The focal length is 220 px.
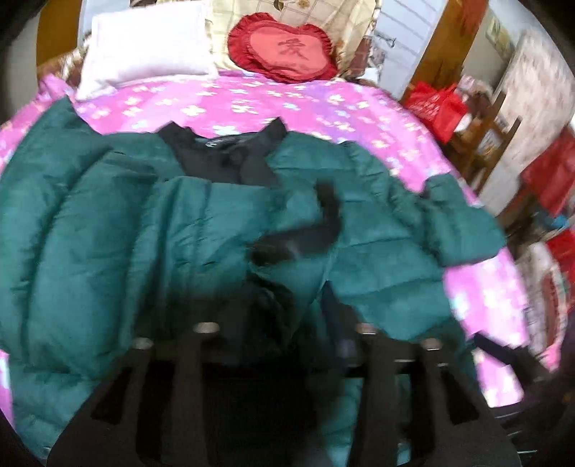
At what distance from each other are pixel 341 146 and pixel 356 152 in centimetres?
2.5

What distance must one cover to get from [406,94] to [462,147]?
1.513ft

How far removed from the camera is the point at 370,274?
0.612 ft

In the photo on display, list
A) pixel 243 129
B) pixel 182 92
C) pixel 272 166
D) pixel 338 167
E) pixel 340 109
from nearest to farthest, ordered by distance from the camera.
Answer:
1. pixel 272 166
2. pixel 338 167
3. pixel 243 129
4. pixel 182 92
5. pixel 340 109

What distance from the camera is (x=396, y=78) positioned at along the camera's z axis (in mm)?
907

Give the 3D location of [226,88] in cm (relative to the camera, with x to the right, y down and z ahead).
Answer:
(-13.9, -35.5, 43.8)

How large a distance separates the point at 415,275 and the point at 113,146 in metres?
0.365

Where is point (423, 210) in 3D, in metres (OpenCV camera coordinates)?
(0.166, -0.029, 0.225)

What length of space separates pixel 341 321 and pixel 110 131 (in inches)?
16.21

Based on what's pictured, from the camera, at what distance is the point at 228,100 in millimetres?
390

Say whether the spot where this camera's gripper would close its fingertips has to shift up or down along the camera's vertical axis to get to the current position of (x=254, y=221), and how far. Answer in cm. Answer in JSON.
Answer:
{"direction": "up", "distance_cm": 4.4}

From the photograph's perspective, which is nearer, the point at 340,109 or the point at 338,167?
the point at 338,167

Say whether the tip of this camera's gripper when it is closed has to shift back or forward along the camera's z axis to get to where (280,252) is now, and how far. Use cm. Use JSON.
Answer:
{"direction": "back", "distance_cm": 1.9}

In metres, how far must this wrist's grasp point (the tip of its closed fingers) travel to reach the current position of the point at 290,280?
0.019

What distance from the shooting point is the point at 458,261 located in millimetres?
196

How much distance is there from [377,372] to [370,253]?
0.524ft

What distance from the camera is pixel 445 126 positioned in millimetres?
814

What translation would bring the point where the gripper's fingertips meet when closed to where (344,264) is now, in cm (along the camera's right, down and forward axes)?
(5.3, -0.9, 5.7)

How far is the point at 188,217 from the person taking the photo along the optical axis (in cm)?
14.9

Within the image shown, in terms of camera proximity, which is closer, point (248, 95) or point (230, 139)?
point (230, 139)

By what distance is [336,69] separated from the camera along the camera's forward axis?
2.429ft

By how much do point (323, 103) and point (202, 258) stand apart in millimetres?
555

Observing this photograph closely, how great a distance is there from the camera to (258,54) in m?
0.612

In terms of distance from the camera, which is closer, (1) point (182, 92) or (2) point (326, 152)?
(2) point (326, 152)

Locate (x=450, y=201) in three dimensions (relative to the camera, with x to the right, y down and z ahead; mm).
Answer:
(218, -44, 229)

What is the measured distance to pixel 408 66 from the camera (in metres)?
0.836

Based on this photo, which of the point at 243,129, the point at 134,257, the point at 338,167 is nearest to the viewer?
the point at 134,257
